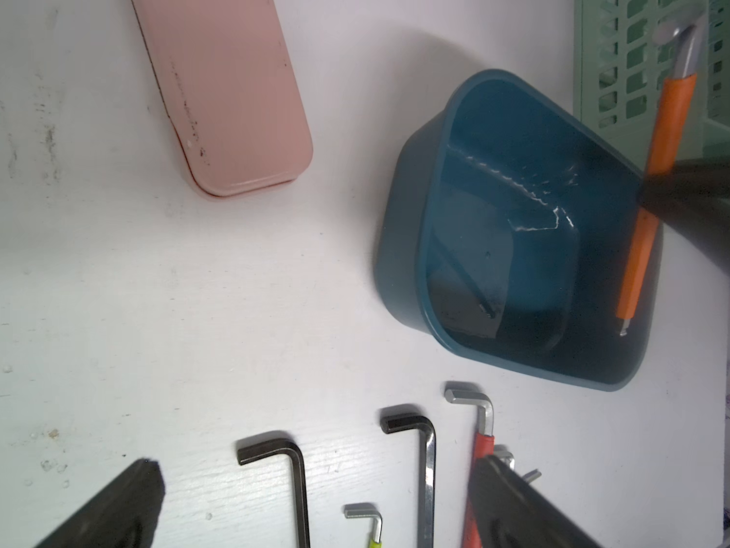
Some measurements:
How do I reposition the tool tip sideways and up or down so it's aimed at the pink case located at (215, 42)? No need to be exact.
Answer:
Needs 5 cm left and 12 cm up to point at the pink case.
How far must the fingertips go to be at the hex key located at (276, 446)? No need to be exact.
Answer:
Approximately 12 cm.
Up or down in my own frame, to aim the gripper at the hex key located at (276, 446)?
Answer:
In the end effector's frame, the vertical direction toward the hex key located at (276, 446) is down.
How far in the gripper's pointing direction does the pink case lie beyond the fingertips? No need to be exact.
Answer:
Something like 14 cm.
